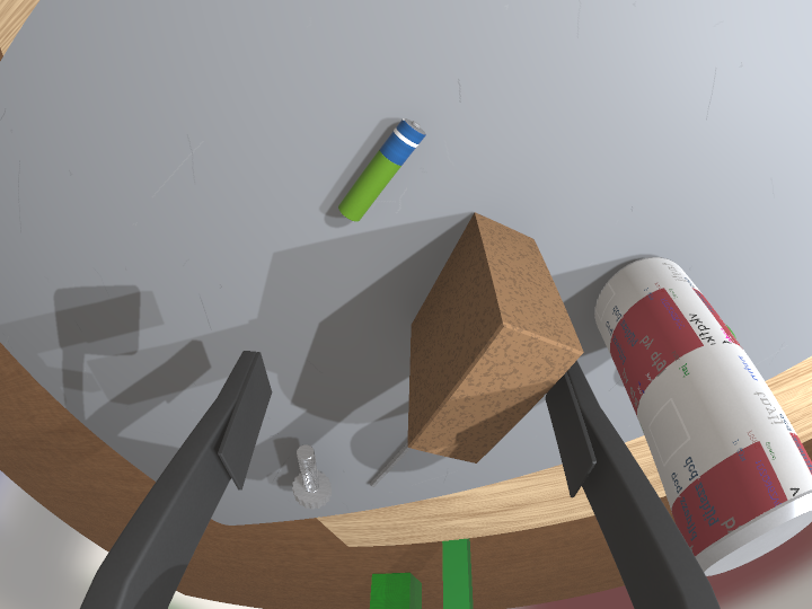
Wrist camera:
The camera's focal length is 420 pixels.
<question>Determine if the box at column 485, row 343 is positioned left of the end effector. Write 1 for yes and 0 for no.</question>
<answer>0</answer>
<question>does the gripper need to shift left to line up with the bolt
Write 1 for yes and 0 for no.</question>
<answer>1</answer>
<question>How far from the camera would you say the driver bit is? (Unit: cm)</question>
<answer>27.6 centimeters</answer>
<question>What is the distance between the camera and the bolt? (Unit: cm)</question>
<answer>27.1 centimeters</answer>
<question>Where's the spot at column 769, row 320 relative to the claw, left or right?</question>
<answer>right</answer>
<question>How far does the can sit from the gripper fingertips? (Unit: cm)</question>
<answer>10.0 centimeters</answer>
